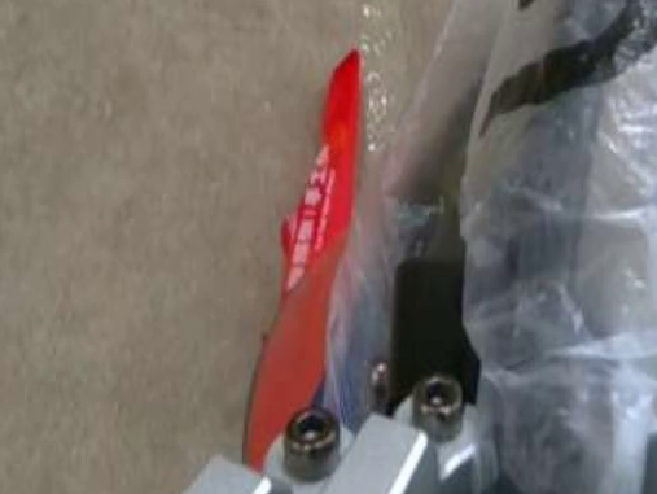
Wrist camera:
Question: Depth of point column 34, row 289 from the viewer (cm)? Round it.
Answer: 46 cm

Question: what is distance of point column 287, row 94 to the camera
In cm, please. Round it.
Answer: 55 cm

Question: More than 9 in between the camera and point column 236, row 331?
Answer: yep

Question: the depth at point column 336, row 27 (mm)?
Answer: 577 mm

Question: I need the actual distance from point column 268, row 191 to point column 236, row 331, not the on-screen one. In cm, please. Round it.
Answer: 9 cm

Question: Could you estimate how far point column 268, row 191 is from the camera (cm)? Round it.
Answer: 51 cm

